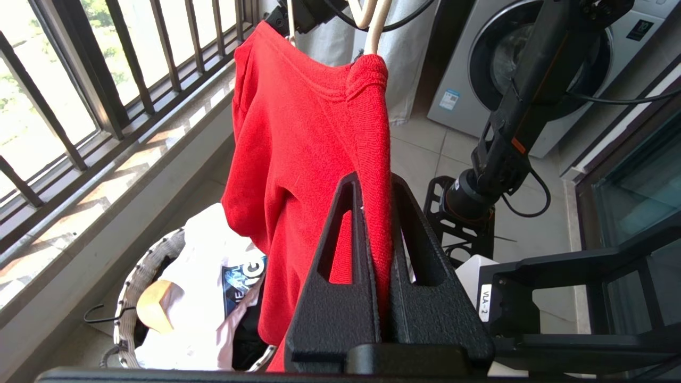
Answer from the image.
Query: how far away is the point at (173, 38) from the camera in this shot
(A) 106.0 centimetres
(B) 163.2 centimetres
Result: (A)
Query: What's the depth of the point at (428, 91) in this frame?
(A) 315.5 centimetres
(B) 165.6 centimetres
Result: (B)
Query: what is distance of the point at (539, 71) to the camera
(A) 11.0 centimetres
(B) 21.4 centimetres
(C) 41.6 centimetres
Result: (C)
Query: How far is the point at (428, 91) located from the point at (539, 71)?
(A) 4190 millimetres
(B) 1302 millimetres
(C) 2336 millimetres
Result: (B)
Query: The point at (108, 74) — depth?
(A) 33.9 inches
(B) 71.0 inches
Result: (A)
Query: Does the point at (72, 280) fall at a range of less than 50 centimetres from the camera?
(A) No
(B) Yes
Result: (A)
